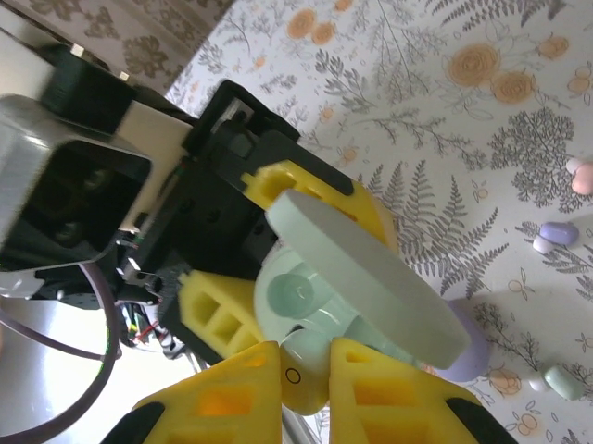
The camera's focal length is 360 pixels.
The range offset of pixel x=64, y=393 beyond pixel x=460, y=84 is seventeen centimetres.
The range offset of pixel x=323, y=178 beyond pixel x=399, y=280 is four centimetres.
Of pixel x=252, y=339 and pixel x=334, y=67, the shallower in depth is pixel x=252, y=339.
Looking through the camera, pixel x=171, y=377 is about forty centimetres away.
